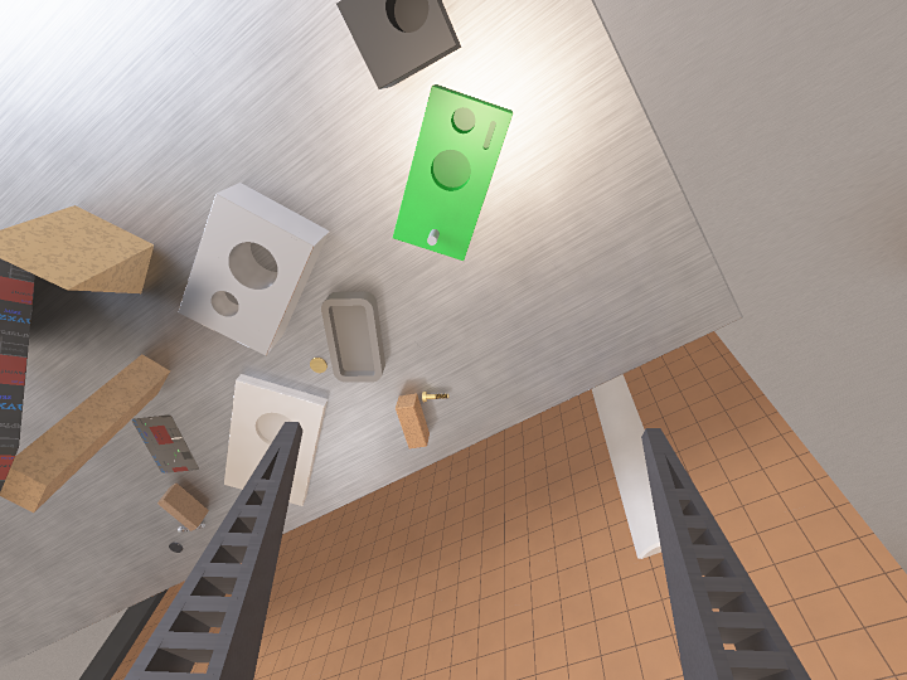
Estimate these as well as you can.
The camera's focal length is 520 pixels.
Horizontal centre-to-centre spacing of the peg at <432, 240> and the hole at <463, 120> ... 10 centimeters
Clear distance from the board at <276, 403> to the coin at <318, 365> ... 3 centimeters
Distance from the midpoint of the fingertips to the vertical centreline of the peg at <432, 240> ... 7 centimeters
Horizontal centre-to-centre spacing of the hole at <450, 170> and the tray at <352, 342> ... 20 centimeters
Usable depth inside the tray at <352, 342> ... 1 centimeter
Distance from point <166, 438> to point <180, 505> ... 9 centimeters
